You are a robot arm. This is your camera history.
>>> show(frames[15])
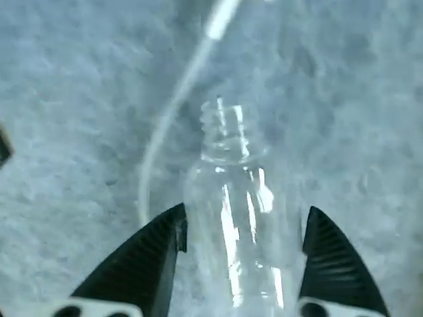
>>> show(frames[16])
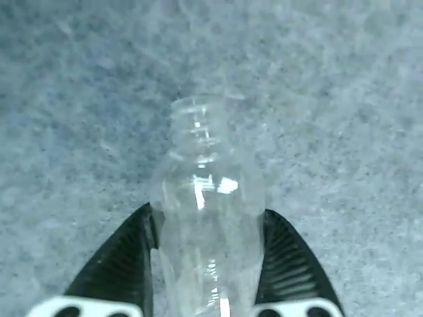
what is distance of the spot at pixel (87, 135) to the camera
12.4 centimeters
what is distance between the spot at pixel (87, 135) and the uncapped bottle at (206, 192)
5.4 centimeters
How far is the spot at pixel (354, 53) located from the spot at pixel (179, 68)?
7.2 centimeters
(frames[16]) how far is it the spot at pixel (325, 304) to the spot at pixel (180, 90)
9.0 centimeters
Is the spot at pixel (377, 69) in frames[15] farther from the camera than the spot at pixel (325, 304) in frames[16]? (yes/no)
yes
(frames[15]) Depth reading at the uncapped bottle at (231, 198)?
12.6 centimeters
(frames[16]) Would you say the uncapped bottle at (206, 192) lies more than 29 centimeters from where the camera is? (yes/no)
no
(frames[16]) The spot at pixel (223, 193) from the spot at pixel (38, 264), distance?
9.3 centimeters
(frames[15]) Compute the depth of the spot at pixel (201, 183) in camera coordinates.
12.4 centimeters
